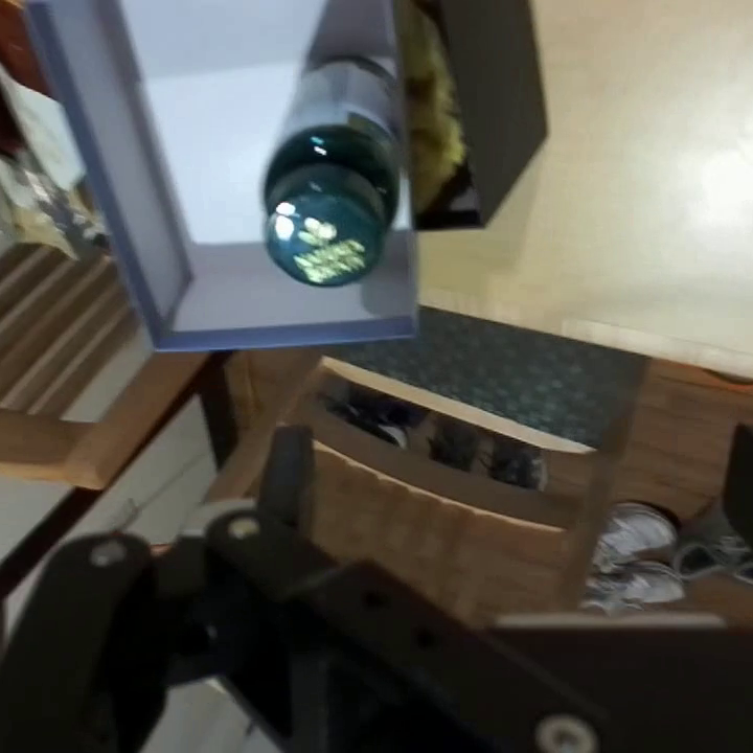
- How wide must the gripper open to fit around the green-capped bottle located at x=332, y=176?
Options: 9.8 cm | 4.4 cm | 14.5 cm | 6.6 cm
- 4.4 cm
